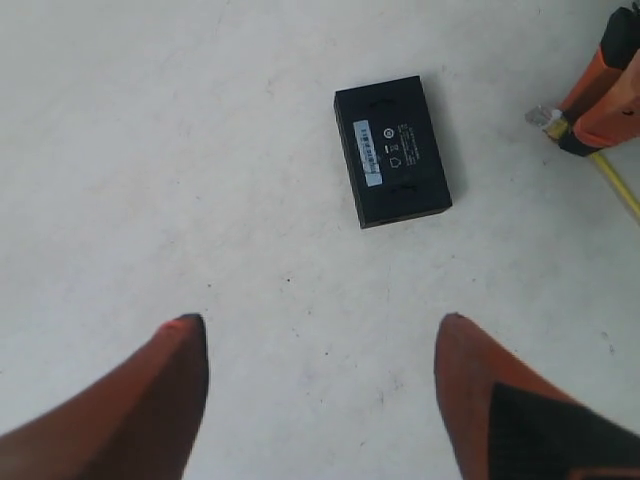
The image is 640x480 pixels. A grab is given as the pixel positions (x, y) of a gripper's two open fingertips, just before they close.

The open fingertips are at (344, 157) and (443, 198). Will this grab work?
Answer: No

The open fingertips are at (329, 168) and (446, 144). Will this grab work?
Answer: Yes

